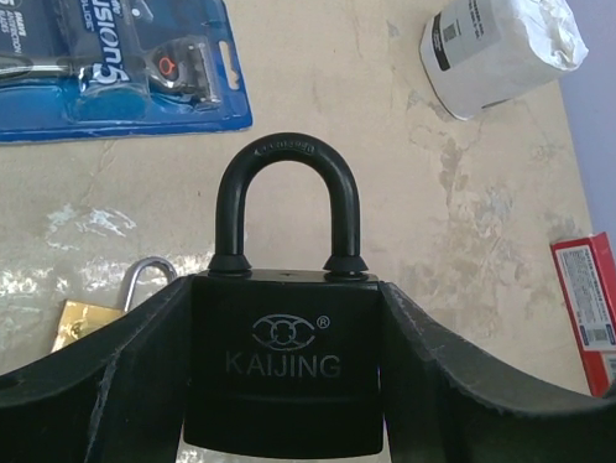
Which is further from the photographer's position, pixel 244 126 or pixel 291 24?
pixel 291 24

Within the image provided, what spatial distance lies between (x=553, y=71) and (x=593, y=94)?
1.110 ft

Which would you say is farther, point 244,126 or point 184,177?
point 244,126

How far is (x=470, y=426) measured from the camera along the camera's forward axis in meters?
0.064

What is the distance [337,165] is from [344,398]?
62 millimetres

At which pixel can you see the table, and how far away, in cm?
[9, 237], 24.3 cm

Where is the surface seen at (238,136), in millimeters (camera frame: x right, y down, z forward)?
(-49, -66, 334)

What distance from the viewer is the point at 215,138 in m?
0.324

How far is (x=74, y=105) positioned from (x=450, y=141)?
1.153 feet

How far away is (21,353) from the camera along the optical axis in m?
0.238

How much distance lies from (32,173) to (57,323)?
0.080 meters

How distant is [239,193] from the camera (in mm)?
137

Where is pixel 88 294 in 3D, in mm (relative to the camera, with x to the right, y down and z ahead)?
(-118, 33, 260)

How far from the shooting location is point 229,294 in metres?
0.128

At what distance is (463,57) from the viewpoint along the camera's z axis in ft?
1.445

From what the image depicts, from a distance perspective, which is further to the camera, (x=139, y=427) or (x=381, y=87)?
(x=381, y=87)

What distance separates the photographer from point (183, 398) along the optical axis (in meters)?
0.129

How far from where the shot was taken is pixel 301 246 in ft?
1.147
